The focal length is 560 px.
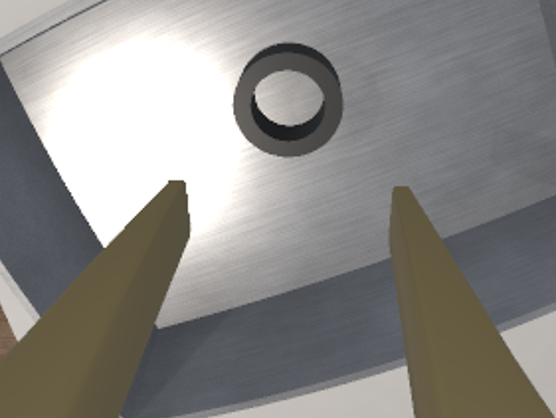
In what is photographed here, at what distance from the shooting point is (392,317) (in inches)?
10.01

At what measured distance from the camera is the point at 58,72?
25.2 cm

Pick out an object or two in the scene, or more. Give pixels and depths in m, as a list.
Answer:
- bin (438, 102): 0.250 m

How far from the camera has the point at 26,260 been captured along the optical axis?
0.767ft

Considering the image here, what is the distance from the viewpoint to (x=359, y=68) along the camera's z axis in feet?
0.801

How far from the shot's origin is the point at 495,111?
251 mm

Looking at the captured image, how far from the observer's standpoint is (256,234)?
290mm
